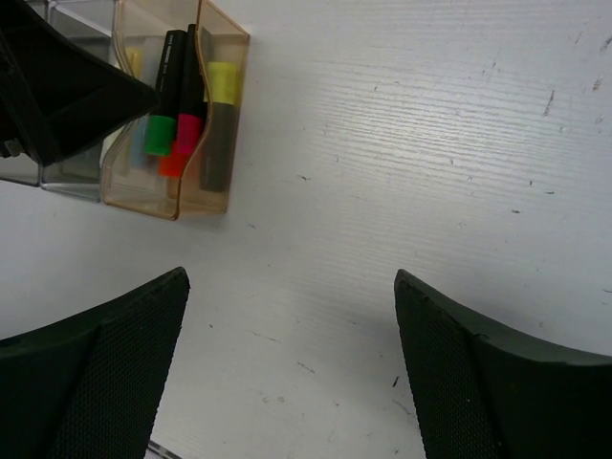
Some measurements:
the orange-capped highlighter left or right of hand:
left
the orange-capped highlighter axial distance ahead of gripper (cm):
16.7
